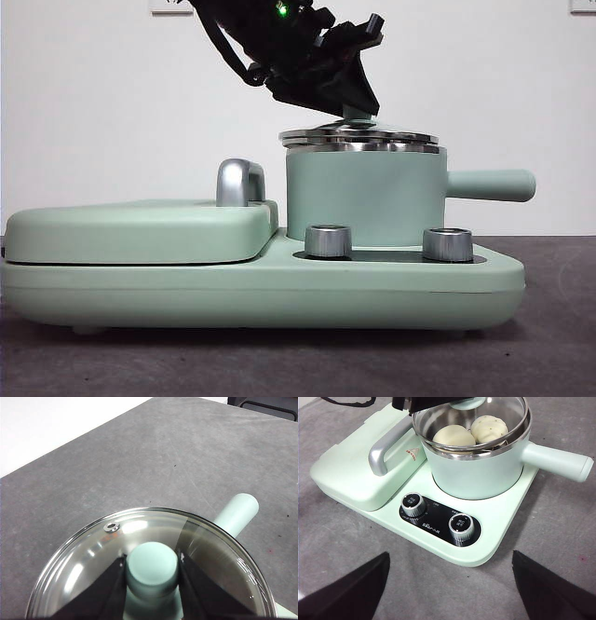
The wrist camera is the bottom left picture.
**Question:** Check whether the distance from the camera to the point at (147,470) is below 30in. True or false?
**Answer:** true

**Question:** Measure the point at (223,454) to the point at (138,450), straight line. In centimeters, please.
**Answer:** ~20.2cm

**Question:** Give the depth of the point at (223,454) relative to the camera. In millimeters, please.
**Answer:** ~498mm

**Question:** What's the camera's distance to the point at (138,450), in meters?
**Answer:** ~0.520m

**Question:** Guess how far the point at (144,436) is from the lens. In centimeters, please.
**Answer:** ~56.1cm

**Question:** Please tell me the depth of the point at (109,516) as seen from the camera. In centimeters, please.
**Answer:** ~18.0cm

